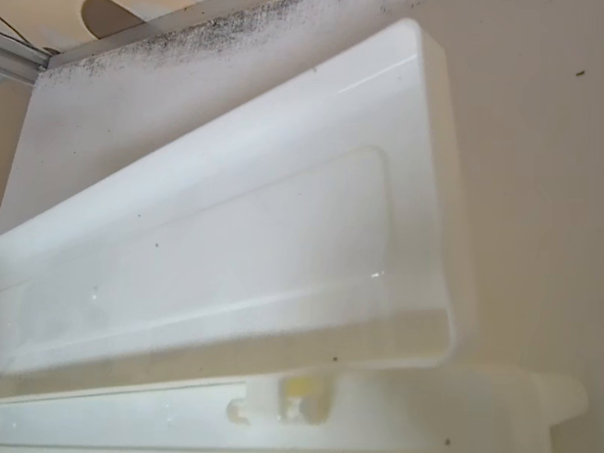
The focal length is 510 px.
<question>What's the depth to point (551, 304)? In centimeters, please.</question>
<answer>16.2 cm</answer>
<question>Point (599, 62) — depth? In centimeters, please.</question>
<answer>17.0 cm</answer>
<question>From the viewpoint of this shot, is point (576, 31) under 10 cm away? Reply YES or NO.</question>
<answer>NO</answer>
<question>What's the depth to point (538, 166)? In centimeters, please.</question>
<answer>17.6 cm</answer>
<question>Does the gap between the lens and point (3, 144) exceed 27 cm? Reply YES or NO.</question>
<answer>YES</answer>
